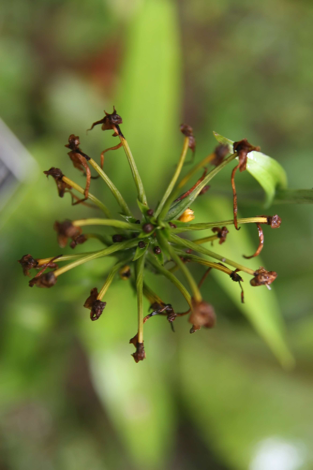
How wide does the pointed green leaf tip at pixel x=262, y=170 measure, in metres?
0.009 m
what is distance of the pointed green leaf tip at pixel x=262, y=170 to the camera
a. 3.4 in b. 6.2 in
b
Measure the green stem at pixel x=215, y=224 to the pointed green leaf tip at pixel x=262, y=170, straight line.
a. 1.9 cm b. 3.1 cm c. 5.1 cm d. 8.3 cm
b
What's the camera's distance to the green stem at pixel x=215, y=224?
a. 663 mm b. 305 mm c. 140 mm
c
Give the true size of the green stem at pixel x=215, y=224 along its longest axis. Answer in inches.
1.2 in
